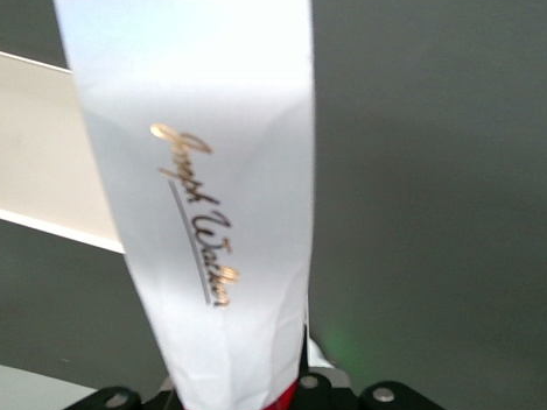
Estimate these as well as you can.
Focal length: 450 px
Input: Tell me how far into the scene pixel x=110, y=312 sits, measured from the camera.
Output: 75.5cm
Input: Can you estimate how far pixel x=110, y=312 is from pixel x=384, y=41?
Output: 59.0cm
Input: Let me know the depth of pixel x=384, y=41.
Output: 52.4cm
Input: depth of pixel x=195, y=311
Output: 7.2cm
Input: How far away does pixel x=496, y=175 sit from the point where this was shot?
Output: 55.7cm
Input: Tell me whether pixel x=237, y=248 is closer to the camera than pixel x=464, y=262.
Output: yep
